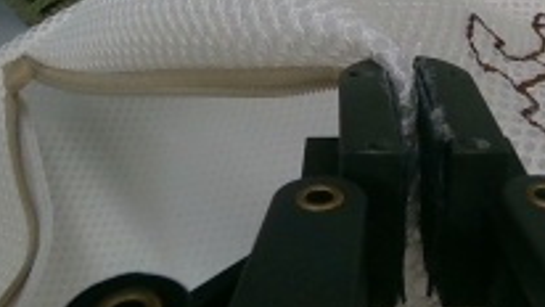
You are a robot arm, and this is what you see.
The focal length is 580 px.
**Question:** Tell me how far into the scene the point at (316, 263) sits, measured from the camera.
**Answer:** From the lens, the point at (316, 263) is about 6.3 centimetres away.

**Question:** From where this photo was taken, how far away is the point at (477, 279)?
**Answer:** The picture puts the point at (477, 279) at a depth of 8.0 centimetres.

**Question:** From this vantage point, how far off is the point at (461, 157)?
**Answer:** Relative to the camera, the point at (461, 157) sits at a depth of 7.5 centimetres.

